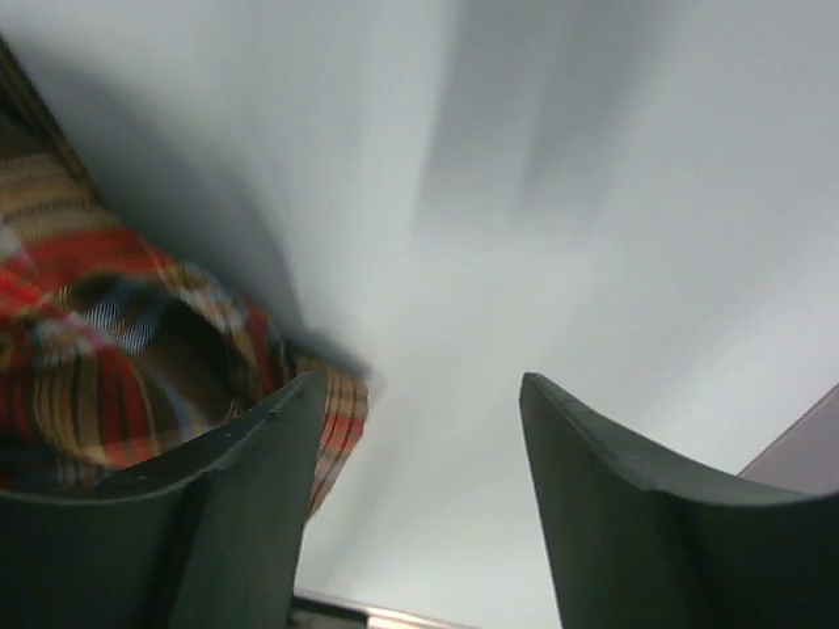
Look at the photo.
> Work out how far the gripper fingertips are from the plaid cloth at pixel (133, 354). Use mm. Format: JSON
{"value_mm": 134}
